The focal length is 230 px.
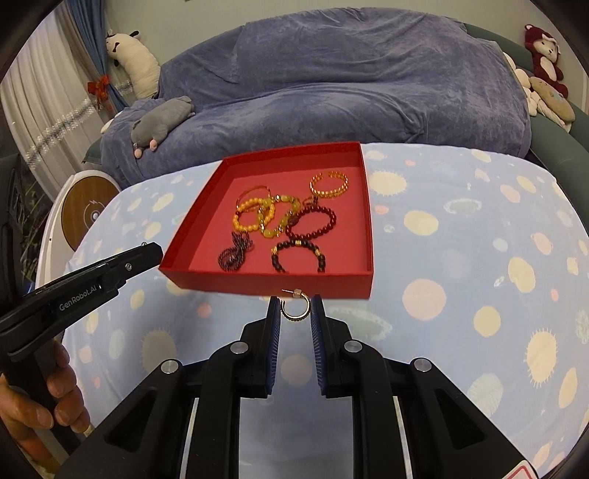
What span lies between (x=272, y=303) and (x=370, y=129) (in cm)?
82.0

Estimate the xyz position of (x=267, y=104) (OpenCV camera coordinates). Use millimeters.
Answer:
(-124, -631, 856)

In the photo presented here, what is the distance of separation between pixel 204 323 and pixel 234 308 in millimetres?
42

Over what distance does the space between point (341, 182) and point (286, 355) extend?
0.851 ft

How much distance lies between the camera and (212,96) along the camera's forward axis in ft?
3.714

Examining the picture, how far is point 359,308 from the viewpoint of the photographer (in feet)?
0.702

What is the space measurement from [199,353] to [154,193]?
1.487 feet

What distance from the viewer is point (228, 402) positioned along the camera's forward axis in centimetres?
5.2

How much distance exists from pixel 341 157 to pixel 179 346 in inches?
14.16

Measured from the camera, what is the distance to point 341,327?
0.312 ft

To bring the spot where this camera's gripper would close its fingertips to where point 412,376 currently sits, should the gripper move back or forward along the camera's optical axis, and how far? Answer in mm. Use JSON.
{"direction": "back", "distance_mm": 67}

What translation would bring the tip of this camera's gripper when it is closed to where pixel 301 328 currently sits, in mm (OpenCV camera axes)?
(5, 42, 85)

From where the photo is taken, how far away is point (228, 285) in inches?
9.37

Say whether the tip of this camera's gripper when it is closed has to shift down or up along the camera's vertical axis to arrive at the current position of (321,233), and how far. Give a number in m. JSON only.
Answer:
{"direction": "up", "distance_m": 0.054}

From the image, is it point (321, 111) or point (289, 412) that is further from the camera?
point (321, 111)

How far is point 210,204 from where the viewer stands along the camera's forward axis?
1.137 ft

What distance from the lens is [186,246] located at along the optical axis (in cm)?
29.2

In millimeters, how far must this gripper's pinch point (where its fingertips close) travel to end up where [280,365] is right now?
100

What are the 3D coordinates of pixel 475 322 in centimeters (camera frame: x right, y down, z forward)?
(18.1, 7.5, 16.7)

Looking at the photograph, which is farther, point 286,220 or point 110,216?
point 110,216

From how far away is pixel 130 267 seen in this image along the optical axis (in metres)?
0.127

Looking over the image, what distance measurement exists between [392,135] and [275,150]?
0.595 metres

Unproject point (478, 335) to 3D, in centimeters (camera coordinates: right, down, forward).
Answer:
(18.0, 8.6, 15.9)

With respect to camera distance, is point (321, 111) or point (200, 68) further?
point (200, 68)

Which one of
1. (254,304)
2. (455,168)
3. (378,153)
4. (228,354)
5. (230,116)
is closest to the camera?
(228,354)

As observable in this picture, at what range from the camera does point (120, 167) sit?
0.960m

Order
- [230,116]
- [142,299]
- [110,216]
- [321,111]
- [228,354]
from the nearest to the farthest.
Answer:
[228,354], [142,299], [110,216], [321,111], [230,116]
